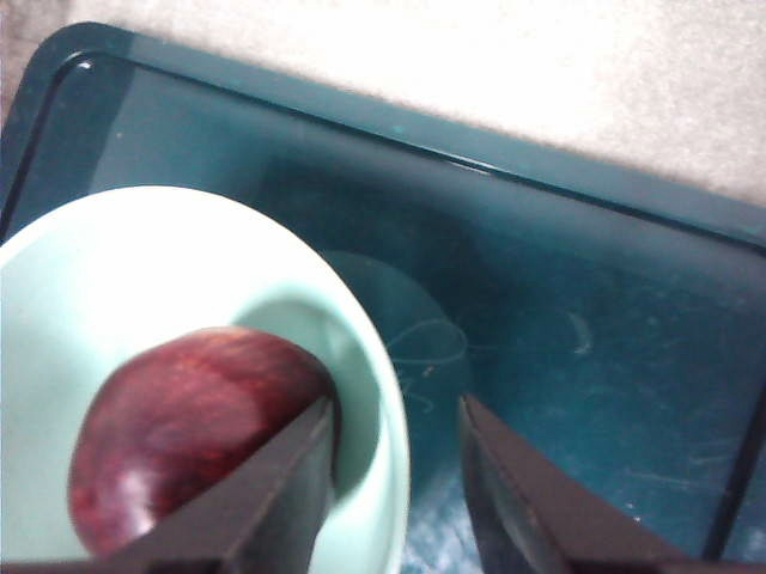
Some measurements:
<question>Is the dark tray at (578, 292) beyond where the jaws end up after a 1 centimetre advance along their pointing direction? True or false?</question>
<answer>true</answer>
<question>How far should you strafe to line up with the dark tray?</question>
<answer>Maybe 5.0 centimetres to the right.</answer>
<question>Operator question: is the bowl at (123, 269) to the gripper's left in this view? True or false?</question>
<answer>true</answer>
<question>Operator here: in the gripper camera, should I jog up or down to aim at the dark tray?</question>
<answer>It has to go up to point at the dark tray.</answer>
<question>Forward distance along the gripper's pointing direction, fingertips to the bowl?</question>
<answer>2.8 centimetres along the approach axis.</answer>
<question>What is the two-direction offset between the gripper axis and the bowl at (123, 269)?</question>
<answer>To line the gripper up with the bowl at (123, 269) in its own frame, it should move 7.0 centimetres to the left and 2.5 centimetres up.</answer>
